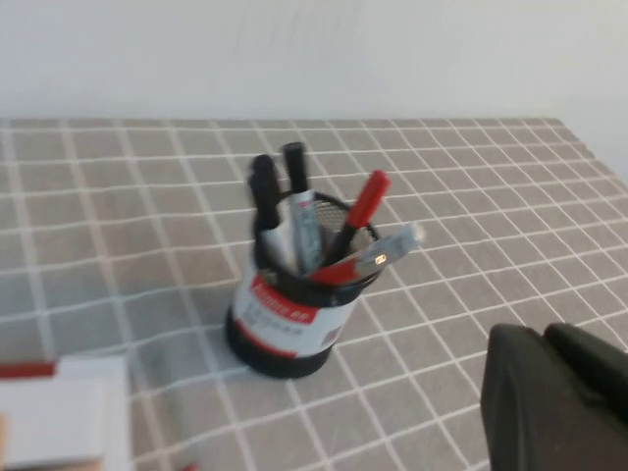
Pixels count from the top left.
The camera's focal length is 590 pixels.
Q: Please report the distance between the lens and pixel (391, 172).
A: approximately 65.1 centimeters
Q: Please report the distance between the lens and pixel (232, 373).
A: approximately 40.5 centimeters
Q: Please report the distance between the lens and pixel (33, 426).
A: approximately 30.7 centimeters
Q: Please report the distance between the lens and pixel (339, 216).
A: approximately 40.9 centimeters
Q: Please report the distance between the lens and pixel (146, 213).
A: approximately 49.3 centimeters
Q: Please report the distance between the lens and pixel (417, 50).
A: approximately 68.7 centimeters
